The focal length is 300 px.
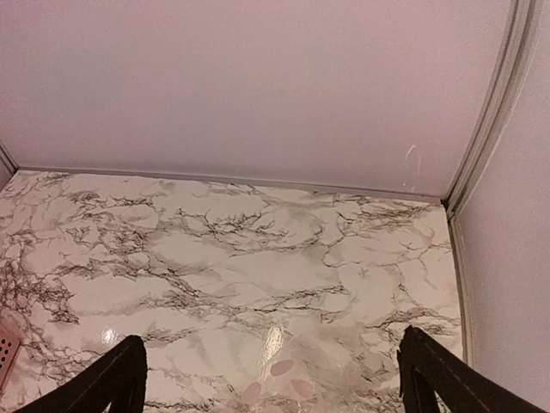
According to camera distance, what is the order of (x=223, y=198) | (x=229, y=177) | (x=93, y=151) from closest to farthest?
(x=223, y=198) < (x=229, y=177) < (x=93, y=151)

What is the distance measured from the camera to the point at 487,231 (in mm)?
357

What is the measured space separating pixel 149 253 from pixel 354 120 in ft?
1.266

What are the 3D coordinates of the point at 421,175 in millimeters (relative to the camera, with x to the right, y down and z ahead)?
(266, -48, 466)

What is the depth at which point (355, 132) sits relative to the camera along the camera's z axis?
44.1 centimetres

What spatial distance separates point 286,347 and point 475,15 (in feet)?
1.598

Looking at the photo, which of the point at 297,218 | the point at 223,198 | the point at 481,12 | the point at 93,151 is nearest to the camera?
the point at 481,12

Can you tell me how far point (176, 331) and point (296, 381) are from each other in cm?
17.2

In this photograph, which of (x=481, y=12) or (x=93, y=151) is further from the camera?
(x=93, y=151)

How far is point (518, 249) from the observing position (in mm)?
275

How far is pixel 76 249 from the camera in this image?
0.470 meters

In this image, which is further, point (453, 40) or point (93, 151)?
point (93, 151)

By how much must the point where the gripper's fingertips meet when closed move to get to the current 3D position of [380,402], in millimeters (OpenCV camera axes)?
(132, 183, 187)

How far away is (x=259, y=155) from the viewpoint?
1.699 feet

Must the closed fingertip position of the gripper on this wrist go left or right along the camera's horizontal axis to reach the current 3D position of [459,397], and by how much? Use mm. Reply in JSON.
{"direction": "right", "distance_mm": 47}

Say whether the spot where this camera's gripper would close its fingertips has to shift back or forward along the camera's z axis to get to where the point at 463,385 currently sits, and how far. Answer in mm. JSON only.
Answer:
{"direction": "back", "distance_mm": 42}

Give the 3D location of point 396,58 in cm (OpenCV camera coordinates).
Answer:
(17.0, -19.2, 33.6)

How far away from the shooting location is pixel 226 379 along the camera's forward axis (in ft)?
1.044

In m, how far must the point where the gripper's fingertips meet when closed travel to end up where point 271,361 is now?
0.277

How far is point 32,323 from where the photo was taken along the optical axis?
1.210 feet

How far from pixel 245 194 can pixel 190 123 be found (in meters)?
0.158

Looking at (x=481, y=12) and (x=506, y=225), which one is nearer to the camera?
(x=481, y=12)

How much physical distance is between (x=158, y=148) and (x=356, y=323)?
0.469m

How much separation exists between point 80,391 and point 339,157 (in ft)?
1.564

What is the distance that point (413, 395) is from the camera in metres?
0.079

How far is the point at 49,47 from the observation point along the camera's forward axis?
16.01 inches

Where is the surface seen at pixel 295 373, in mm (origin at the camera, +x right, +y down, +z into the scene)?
(33, 205, 318)
